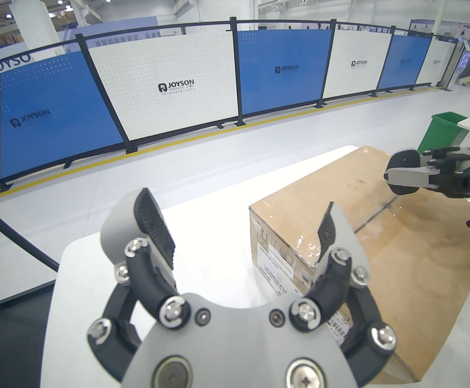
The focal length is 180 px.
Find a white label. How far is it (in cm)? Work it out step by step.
Pixel: (274, 255)
Opposite edges: (268, 248), (293, 275)
Apparent size = sqrt((293 - 268)^2 + (275 - 248)^2) = 37 px
Actual size: about 4.8 cm
Distance from the camera = focal length * actual size / apparent size = 180 * 4.8 / 37 = 23.4 cm
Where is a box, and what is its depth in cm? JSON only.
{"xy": [413, 239], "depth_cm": 20.0}
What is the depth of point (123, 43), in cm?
157.9
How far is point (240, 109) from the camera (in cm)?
244.0
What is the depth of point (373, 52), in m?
2.600
